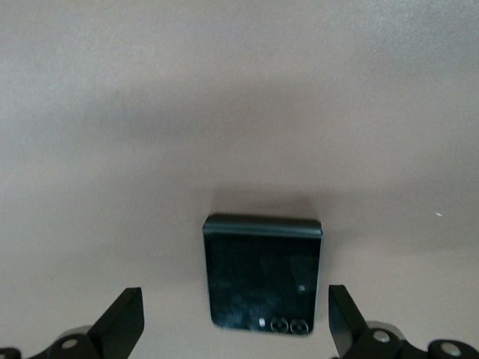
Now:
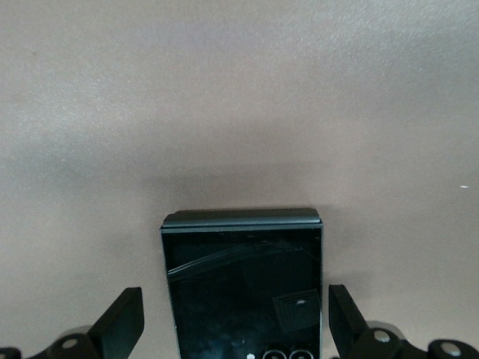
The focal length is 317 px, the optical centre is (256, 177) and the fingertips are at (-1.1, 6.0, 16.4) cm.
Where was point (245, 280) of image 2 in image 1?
[262, 269]
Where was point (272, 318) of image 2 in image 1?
[280, 297]
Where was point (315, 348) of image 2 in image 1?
[310, 320]
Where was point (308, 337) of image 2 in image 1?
[305, 312]
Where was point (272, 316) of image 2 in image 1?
[280, 295]
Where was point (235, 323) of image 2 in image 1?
[252, 297]
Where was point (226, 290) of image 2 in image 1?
[247, 274]
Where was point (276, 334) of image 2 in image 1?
[282, 307]
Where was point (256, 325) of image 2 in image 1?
[267, 300]
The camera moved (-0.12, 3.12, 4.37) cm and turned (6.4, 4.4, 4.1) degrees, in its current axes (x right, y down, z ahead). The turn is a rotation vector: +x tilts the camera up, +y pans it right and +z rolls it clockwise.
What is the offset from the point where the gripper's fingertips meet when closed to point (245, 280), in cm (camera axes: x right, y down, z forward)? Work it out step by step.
Match in image 1: (262, 269)
Lens distortion: small
Corrected for the turn = (262, 269) rotated by (-6.4, -4.4, -4.1) degrees = (246, 309)
Disparity in y = 309 − 280 = 29 px
Pixels from centre = 309 − 177 = 132 px
Depth = (focal length × move down − pixels from centre × move ahead) / disparity = (317 × 3.12 − 132 × 4.37) / 29 = (989.04 − 576.84) / 29 = 412.2 / 29 = 14.2 cm
Right of the camera = (x − centre x) × depth / focal length = (245 − 256) × 14.2 / 317 = -0.5 cm
Down from the camera = (y − centre y) × depth / focal length = (280 − 177) × 14.2 / 317 = 4.6 cm
From the fingertips = (right, down, depth) − fingertips = (-0.5, 4.6, 14.2) − (-1.1, 6.0, 16.4) = (0.6, -1.4, -2.2) cm
If I closed now, would that point be between the fingertips? maybe
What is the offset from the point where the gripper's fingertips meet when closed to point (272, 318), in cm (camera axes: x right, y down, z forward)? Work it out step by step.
Match in image 1: (280, 297)
Lens distortion: small
Corrected for the turn = (280, 297) rotated by (-6.4, -4.4, -4.1) degrees = (266, 338)
Disparity in y = 338 − 318 = 20 px
Pixels from centre = 338 − 177 = 161 px
Depth = (focal length × move down − pixels from centre × move ahead) / disparity = (317 × 3.12 − 161 × 4.37) / 20 = (989.04 − 703.57) / 20 = 285.47 / 20 = 14.3 cm
Right of the camera = (x − centre x) × depth / focal length = (272 − 256) × 14.3 / 317 = 0.7 cm
Down from the camera = (y − centre y) × depth / focal length = (318 − 177) × 14.3 / 317 = 6.4 cm
From the fingertips = (right, down, depth) − fingertips = (0.7, 6.4, 14.3) − (-1.1, 6.0, 16.4) = (1.8, 0.4, -2.1) cm
If I closed now, would that point be between the fingertips? yes
